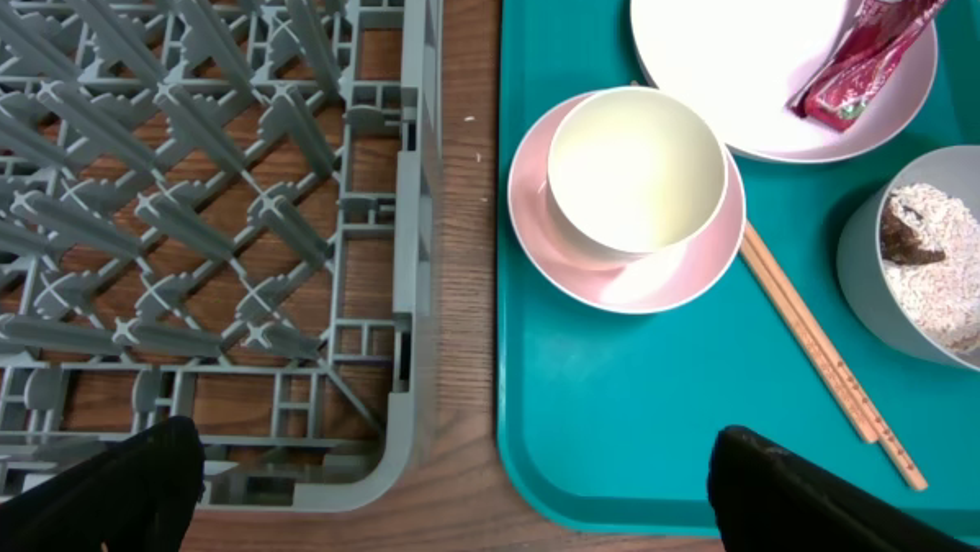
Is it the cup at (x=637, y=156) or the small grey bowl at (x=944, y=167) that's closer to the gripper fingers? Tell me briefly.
I'd say the cup.
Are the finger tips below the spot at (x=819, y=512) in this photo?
No.
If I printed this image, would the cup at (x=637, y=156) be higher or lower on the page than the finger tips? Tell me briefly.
The cup at (x=637, y=156) is higher in the image.
